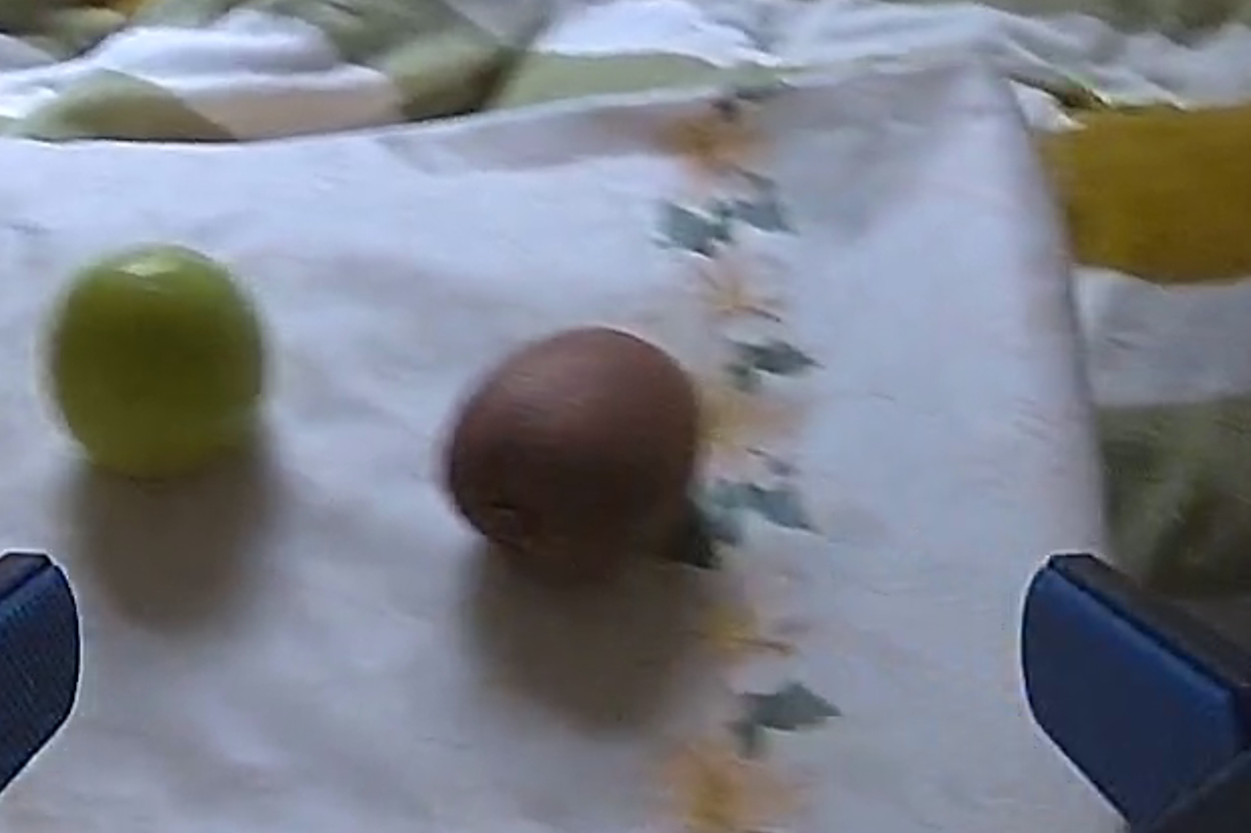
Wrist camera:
Operator: After rotating this photo by 180 degrees, is the brown kiwi to the left or right of the green apple?
a) left
b) right
Robot: a) left
Operator: If the brown kiwi were turned to face the green apple, would it be facing to the right or left in the photo?
a) right
b) left
Robot: b) left
